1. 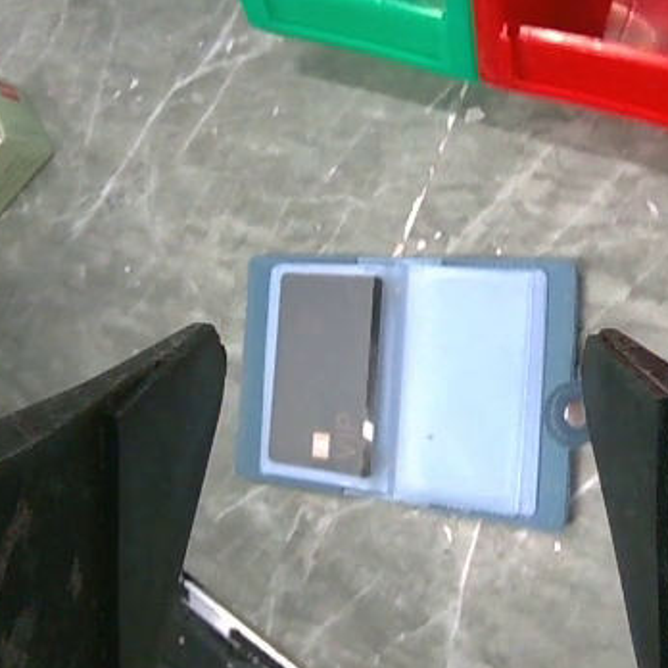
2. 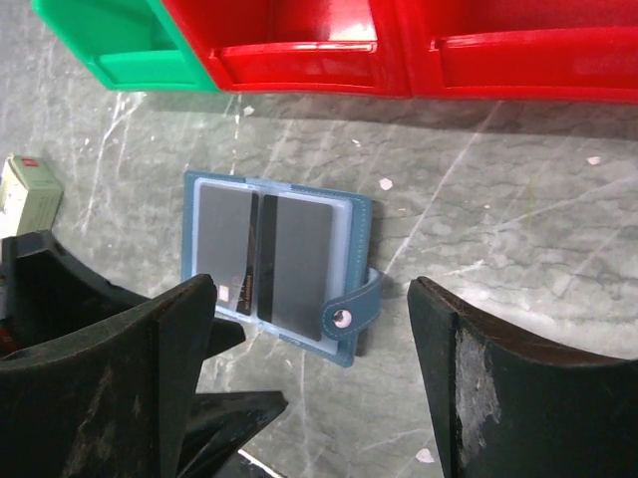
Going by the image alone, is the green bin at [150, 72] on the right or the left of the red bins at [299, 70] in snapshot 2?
Left.
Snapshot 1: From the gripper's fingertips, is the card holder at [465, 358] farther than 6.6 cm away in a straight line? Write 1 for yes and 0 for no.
1
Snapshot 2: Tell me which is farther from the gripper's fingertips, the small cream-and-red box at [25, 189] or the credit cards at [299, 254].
The small cream-and-red box.
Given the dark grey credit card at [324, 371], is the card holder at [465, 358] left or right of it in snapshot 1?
Right.
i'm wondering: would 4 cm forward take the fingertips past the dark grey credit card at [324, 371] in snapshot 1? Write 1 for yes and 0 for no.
0
